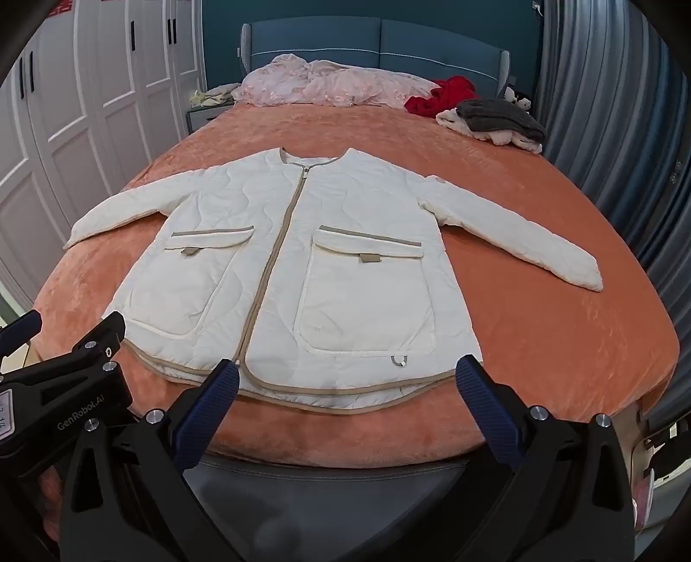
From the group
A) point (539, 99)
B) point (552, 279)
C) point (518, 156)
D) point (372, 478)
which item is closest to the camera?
point (372, 478)

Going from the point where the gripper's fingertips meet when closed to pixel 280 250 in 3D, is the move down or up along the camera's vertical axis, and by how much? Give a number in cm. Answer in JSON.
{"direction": "up", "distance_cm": 7.9}

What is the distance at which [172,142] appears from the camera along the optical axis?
142.0cm

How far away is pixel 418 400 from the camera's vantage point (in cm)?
25.8

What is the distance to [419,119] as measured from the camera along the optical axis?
107.1 cm

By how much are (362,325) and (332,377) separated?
0.068 m

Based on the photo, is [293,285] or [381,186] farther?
[381,186]

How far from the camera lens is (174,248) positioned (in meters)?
0.371

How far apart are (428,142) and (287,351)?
0.877 m

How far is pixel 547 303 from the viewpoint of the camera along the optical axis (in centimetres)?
34.9

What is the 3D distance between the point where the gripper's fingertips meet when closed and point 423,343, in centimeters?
17.5

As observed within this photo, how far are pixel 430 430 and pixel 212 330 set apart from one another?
265 mm

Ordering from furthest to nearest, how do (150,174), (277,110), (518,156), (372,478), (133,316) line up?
(277,110) → (518,156) → (150,174) → (133,316) → (372,478)

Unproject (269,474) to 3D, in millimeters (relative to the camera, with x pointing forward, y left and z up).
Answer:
(218, 82, -205)

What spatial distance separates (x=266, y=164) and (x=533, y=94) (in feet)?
7.676

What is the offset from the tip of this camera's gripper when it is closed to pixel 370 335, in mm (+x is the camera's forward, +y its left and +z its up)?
(153, -25, -23)

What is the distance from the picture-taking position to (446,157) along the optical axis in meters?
0.739

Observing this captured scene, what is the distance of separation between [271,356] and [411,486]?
20.8 centimetres

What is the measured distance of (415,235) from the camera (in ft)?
1.348

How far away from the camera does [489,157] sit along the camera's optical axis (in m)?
0.811

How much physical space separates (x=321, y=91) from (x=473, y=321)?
139.1 cm

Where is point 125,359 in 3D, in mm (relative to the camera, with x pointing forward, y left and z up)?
(253, 297, -106)

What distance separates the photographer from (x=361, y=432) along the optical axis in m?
0.236

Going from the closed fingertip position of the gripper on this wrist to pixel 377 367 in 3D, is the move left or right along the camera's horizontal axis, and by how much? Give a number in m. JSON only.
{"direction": "right", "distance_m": 0.030}

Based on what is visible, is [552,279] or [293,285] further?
[552,279]

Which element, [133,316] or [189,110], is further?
[189,110]

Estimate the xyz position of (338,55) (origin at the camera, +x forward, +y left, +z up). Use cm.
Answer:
(131.1, 5.4, 151.1)
